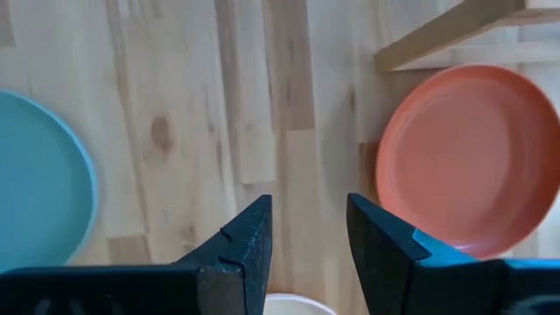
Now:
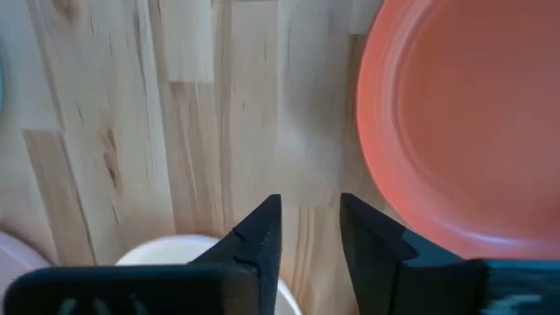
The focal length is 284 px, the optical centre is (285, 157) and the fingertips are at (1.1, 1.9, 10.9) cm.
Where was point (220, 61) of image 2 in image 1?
[280, 167]
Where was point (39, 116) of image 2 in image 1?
[126, 224]
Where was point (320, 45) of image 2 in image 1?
[342, 151]
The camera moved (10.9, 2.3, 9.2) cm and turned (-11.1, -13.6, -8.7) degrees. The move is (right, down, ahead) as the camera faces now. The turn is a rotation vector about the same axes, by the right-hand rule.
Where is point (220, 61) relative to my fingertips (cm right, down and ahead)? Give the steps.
Same point in image 1: (280, 167)
Lens distortion: small
With the camera's turn undone = (280, 167) rotated by (11.1, 13.6, 8.7) degrees = (352, 115)
Shift in x = 352 - 220 = 132 px
Pixels from centre = 352 - 285 = 67 px
Depth = (focal length · move right - pixels from centre · move ahead) / shift = (284 · 10.9 - 67 · 9.2) / 132 = (3095.6 - 616.4) / 132 = 2479.2 / 132 = 18.8 cm
Right of the camera = (x - centre x) · depth / focal length = (220 - 285) · 18.8 / 284 = -4.3 cm
Down from the camera = (y - centre y) · depth / focal length = (61 - 157) · 18.8 / 284 = -6.4 cm
Offset = (right, down, depth) - fingertips = (-4.3, -6.4, 18.8) - (1.1, 1.9, 10.9) = (-5.4, -8.3, 7.9) cm
Between the fingers? no
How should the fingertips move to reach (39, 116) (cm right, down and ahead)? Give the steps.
Same point in image 1: (126, 224)
Lens distortion: small
With the camera's turn undone = (126, 224) rotated by (11.1, 13.6, 8.7) degrees = (204, 147)
Shift in x = 204 - 39 = 165 px
Pixels from centre = 204 - 285 = -81 px
Depth = (focal length · move right - pixels from centre · move ahead) / shift = (284 · 10.9 - (-81) · 9.2) / 165 = (3095.6 - (-745.2)) / 165 = 3840.8 / 165 = 23.3 cm
Right of the camera ≈ -20.4 cm
Down from the camera ≈ -3.4 cm
Offset = (right, down, depth) - fingertips = (-20.4, -3.4, 23.3) - (1.1, 1.9, 10.9) = (-21.5, -5.3, 12.4) cm
Between the fingers? no
